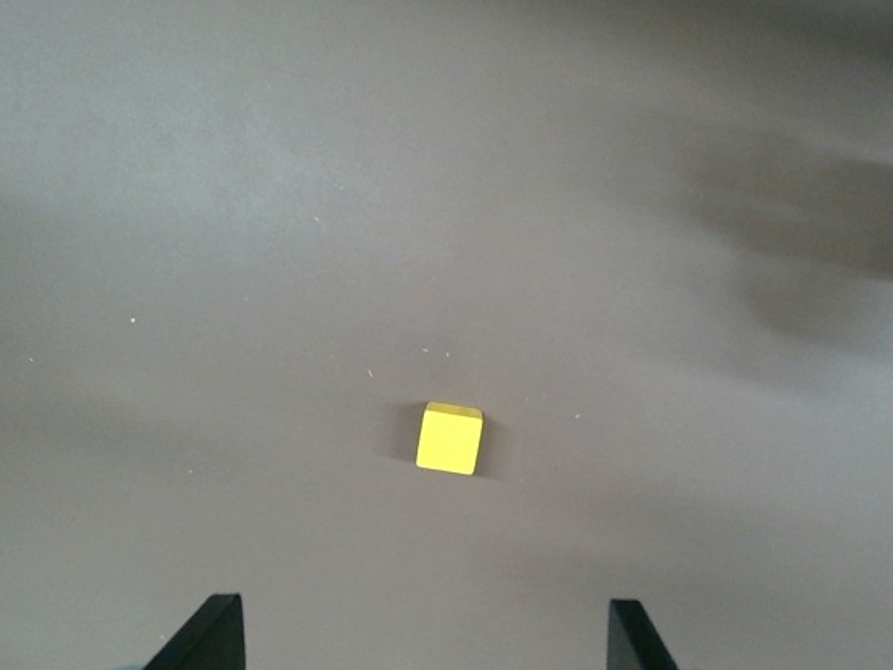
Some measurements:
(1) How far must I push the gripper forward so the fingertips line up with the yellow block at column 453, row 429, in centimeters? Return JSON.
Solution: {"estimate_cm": 35.9}
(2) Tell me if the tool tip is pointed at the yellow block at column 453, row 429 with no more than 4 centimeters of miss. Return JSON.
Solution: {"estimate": true}
